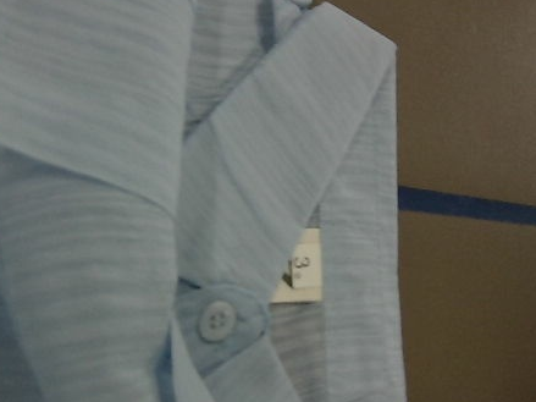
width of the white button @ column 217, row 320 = 1.1cm
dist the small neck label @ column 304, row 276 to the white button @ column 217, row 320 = 3.8cm
